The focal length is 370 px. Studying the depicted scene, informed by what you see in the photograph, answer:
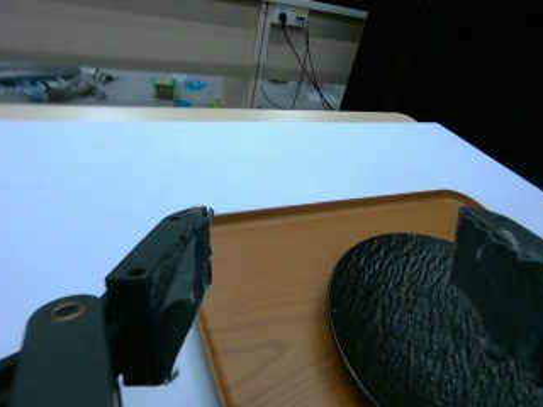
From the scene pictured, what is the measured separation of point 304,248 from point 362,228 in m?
0.082

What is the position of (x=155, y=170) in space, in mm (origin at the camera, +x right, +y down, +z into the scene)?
(-127, -37, 419)

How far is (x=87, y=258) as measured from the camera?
304 mm

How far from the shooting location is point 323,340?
10.79 inches

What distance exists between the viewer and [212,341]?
260 millimetres

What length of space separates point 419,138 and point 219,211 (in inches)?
17.45

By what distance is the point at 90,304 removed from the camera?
0.067 metres

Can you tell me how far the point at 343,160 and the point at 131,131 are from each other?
0.936ft

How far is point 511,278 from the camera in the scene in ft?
0.244

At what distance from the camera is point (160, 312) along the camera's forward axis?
72 mm

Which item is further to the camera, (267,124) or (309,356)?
(267,124)

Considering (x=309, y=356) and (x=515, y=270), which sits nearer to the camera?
(x=515, y=270)

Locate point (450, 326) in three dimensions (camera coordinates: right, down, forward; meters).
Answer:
(0.147, 0.101, 0.290)

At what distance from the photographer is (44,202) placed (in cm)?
34.7

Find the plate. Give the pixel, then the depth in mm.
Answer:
(416, 331), 282 mm

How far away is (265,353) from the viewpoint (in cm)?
25.8

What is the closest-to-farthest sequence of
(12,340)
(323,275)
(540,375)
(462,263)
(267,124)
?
1. (540,375)
2. (462,263)
3. (12,340)
4. (323,275)
5. (267,124)
